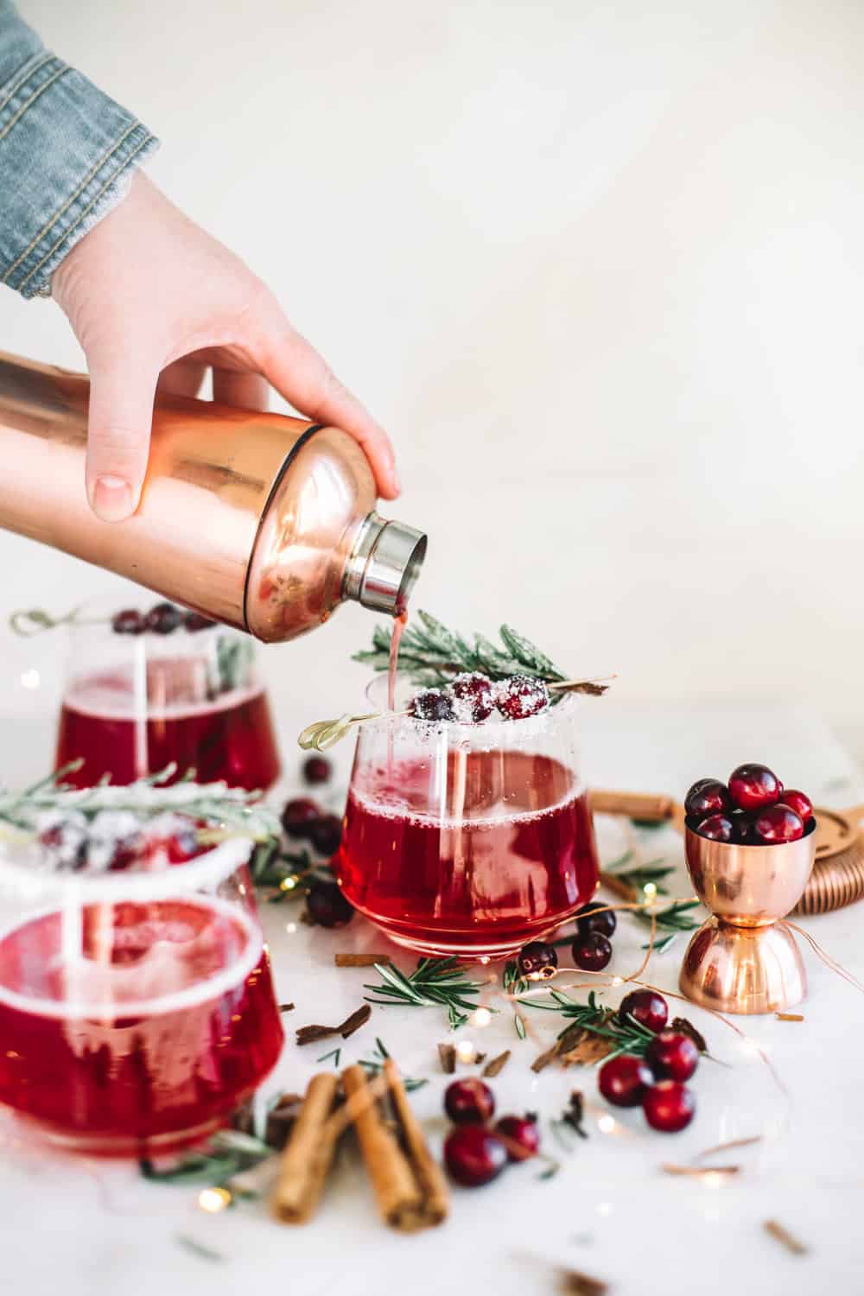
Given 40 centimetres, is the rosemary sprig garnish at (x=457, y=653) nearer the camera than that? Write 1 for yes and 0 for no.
0

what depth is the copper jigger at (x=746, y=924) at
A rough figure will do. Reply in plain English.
From the viewpoint of this photo, the copper jigger at (x=746, y=924) is 64 centimetres away.

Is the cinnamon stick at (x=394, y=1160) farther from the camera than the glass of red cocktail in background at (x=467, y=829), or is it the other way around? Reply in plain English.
Of the cinnamon stick at (x=394, y=1160) and the glass of red cocktail in background at (x=467, y=829), the one with the larger depth is the glass of red cocktail in background.

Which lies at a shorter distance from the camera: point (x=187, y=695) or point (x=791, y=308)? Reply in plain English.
Of the two, point (x=187, y=695) and point (x=791, y=308), the one nearest the camera is point (x=187, y=695).

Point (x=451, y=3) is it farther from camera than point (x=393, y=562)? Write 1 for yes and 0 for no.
1

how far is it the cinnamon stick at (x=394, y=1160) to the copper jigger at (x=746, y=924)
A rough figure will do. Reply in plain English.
Taking depth into account, the cinnamon stick at (x=394, y=1160) and the copper jigger at (x=746, y=924) are 17 centimetres apart.

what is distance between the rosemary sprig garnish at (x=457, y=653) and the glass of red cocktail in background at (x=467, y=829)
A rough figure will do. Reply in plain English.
distance from the rosemary sprig garnish at (x=457, y=653) to the glass of red cocktail in background at (x=467, y=829) is roughly 10 centimetres

